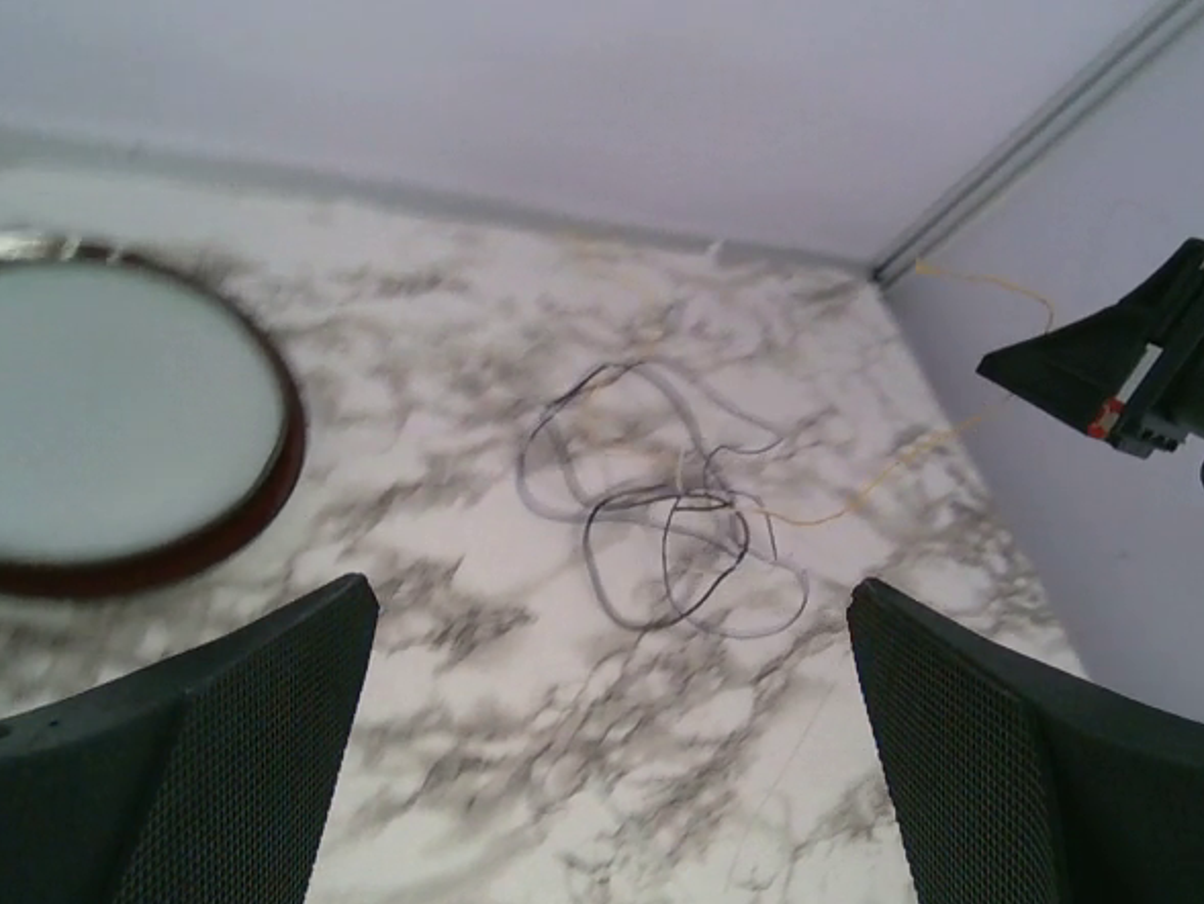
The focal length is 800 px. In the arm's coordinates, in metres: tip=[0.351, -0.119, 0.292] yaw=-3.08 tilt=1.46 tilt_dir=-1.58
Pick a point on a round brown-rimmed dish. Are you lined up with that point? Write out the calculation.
Round brown-rimmed dish: at (182, 557)
Spot straight below the gripper: (277, 825)
Error right in the image ≈ -0.070 m
Error up in the image ≈ 0.107 m
Image right, in the arm's axes = (cos(yaw), sin(yaw)) = (cos(-3.08), sin(-3.08)) = (-0.998, -0.062)
Image up, in the arm's axes = (-sin(yaw), cos(yaw)) = (0.062, -0.998)
Move = error right × image right + error up × image up = -0.070 × (-0.998, -0.062) + 0.107 × (0.062, -0.998) = (0.076, -0.102) m
Goal = tip + move = (0.351, -0.119) + (0.076, -0.102) = (0.427, -0.221) m
Distance to move = √(0.076² + (-0.102)²) = 0.127 m
Lined up (within 0.02 m)? 0.127 ≥ 0.02, so no
